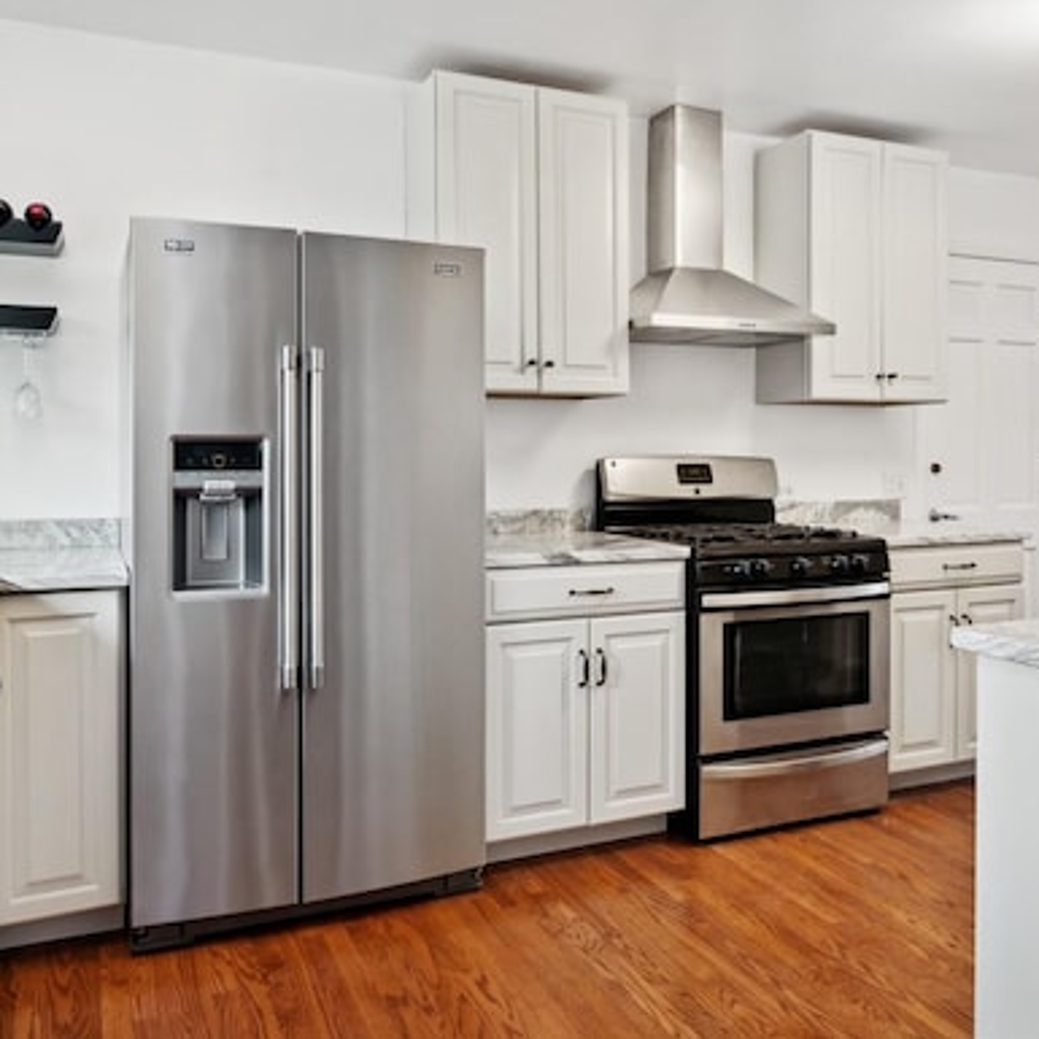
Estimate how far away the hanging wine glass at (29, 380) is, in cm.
266.2
